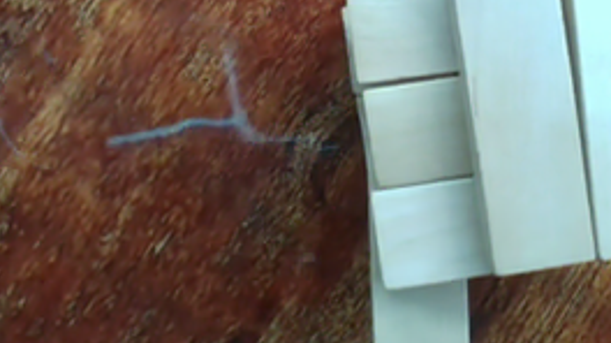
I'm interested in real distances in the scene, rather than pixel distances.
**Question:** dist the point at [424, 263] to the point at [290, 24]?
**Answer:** Somewhere around 117 mm.

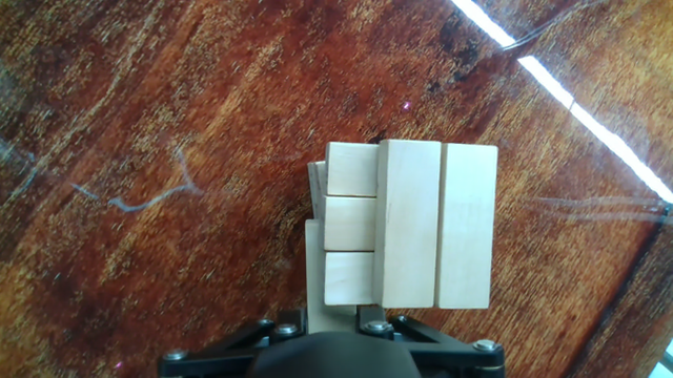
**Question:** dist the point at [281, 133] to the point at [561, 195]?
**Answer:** Somewhere around 202 mm.

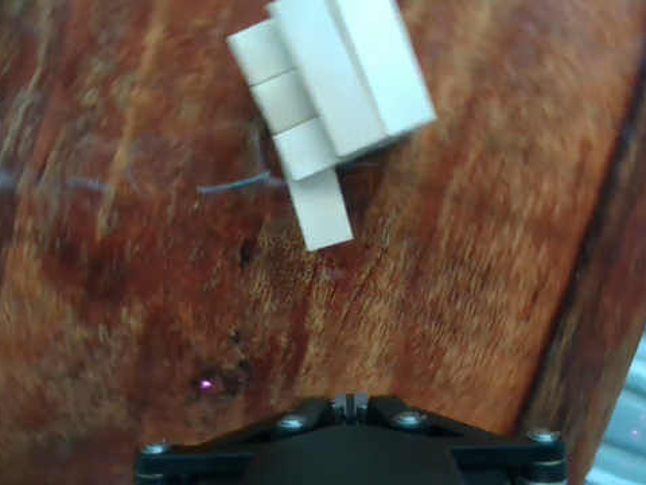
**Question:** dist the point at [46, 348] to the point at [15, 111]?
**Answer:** Somewhere around 148 mm.

